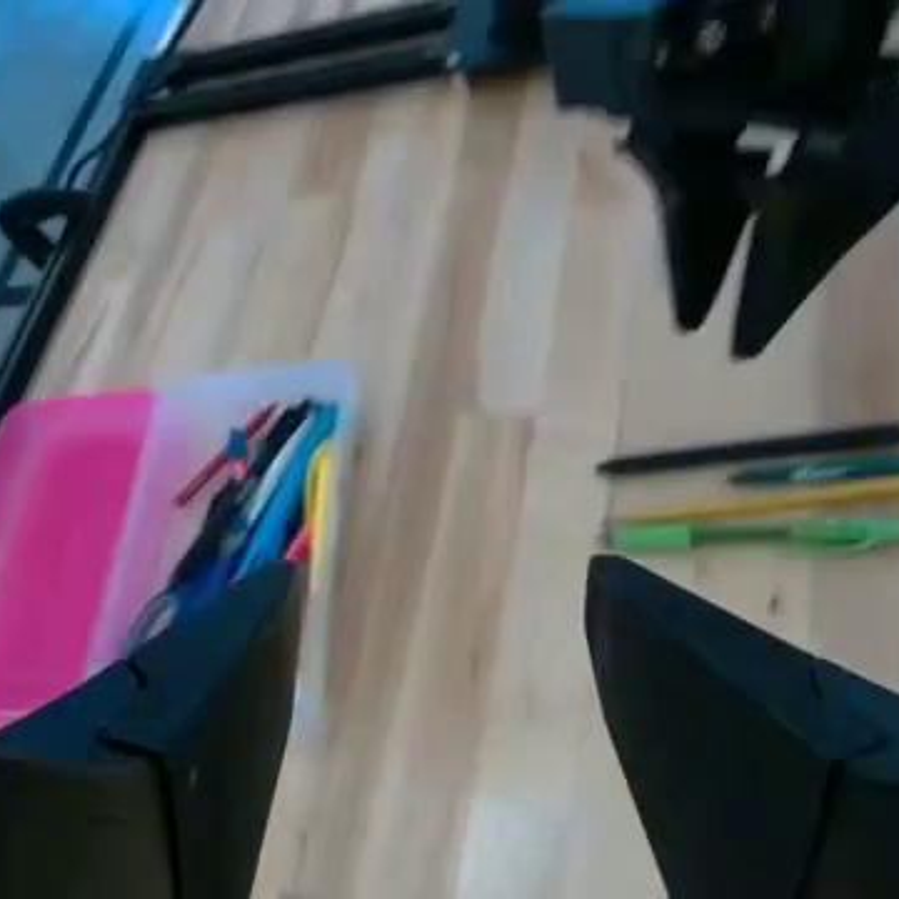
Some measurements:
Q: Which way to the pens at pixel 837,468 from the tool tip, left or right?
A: right
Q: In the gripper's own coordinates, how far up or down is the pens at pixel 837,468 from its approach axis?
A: 3.0 inches down
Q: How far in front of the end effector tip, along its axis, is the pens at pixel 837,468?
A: 9.9 inches
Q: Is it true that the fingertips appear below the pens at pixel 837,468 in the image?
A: yes
